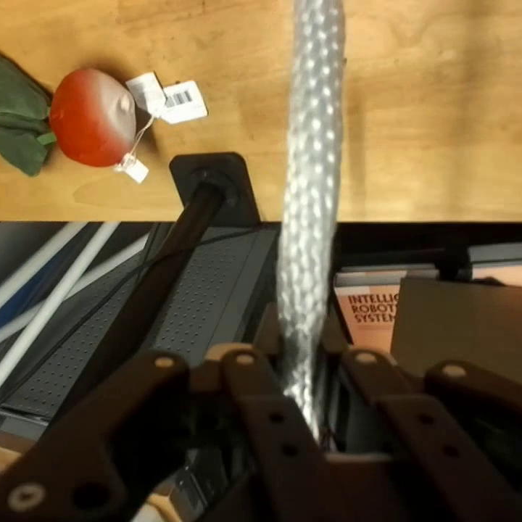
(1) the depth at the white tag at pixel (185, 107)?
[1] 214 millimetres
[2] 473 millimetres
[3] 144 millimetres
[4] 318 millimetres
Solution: 2
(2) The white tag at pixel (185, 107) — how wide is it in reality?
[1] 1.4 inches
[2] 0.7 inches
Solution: 1
